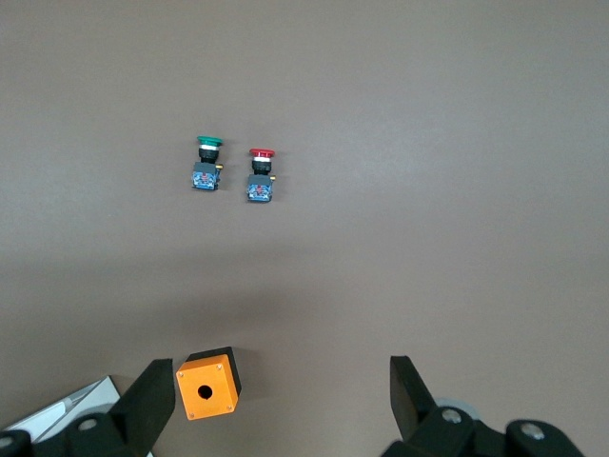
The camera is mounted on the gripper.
Which way is the orange box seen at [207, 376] from the hand, and how far along each of the hand's axes in millimetres? Just the number. Count right and down and forward as positive. [-132, 200, 360]
